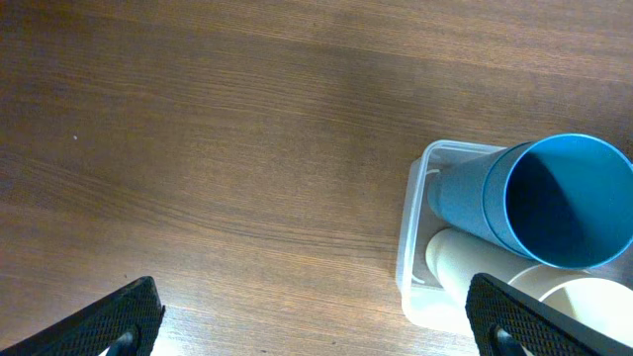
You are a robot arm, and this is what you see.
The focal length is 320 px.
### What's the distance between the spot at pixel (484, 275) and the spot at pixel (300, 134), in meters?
That's roughly 0.350 m.

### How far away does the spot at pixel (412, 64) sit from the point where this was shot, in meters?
The spot at pixel (412, 64) sits about 0.422 m away.

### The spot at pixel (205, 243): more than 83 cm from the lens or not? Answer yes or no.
no

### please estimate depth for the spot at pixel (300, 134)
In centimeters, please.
Roughly 42.3 cm.

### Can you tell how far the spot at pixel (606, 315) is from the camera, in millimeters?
Its depth is about 222 mm.

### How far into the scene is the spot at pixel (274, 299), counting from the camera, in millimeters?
Estimated at 413 mm.

